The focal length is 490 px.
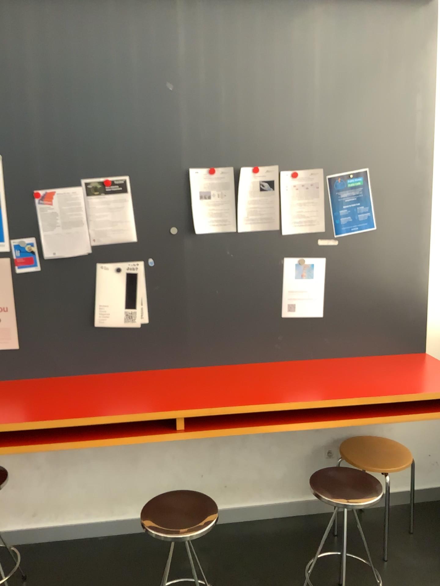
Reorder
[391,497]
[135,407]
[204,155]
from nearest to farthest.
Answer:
[135,407]
[204,155]
[391,497]

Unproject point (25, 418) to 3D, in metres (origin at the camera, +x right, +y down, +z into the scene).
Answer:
(-0.73, 0.50, 1.87)

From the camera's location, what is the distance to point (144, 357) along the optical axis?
237cm

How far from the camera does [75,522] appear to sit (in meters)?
2.53

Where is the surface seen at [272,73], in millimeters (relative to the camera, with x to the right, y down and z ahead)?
(247, -981, 2270)

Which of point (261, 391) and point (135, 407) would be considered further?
point (261, 391)

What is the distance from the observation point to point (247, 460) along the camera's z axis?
2.61 m

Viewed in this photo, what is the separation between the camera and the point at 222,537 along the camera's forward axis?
8.23 ft

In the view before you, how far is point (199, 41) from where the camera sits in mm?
2213

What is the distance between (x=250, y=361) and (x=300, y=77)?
137 cm

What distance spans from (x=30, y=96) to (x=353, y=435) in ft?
7.53

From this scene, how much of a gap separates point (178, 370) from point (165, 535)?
2.50ft

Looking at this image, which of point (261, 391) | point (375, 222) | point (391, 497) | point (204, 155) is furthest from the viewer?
point (391, 497)

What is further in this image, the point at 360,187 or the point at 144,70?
the point at 360,187

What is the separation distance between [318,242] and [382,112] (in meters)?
0.69

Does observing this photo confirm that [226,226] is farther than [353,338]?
No

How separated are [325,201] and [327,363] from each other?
0.79 m

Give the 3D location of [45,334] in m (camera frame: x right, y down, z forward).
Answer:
(-0.81, 0.22, 2.30)

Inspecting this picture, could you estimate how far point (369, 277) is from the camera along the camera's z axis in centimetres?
248

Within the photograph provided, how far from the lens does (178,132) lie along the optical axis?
7.40ft

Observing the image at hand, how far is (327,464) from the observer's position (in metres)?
2.64

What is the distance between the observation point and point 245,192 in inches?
91.4

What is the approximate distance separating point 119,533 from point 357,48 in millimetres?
2679
